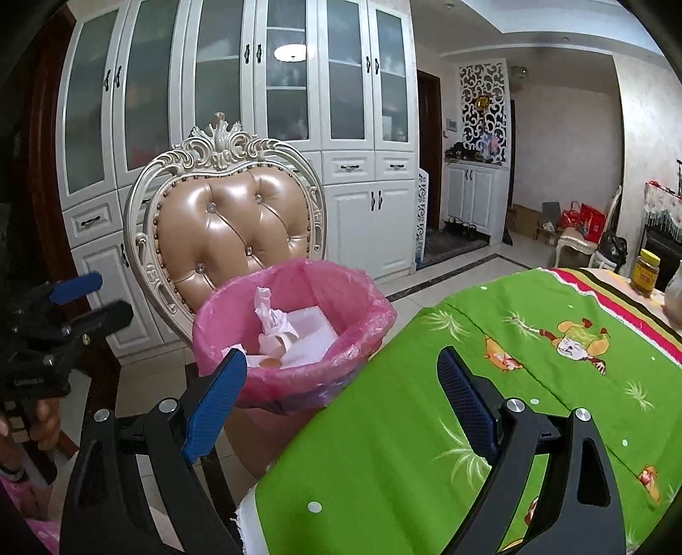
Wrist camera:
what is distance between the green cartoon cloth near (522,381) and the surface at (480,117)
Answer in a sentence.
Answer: That's roughly 3.6 m.
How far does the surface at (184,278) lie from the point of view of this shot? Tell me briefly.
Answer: Roughly 0.5 m from the viewpoint.
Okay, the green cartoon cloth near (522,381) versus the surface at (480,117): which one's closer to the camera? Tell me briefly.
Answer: Should be the green cartoon cloth near (522,381).
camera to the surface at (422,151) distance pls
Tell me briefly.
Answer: About 2.9 m.
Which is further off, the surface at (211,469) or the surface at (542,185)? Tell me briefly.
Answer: The surface at (542,185), I'd say.
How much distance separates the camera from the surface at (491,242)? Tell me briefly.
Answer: Close to 2.8 m.
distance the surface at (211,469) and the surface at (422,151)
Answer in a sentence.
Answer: It comes to 3.6 m.
